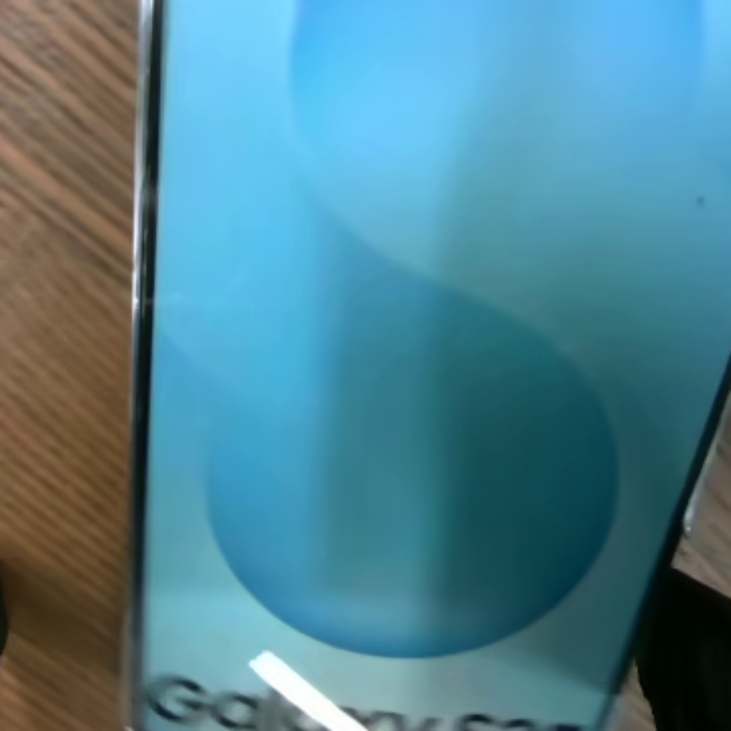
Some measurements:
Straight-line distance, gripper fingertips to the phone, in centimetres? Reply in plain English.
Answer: The gap from the gripper tips to the phone is around 6.0 cm.
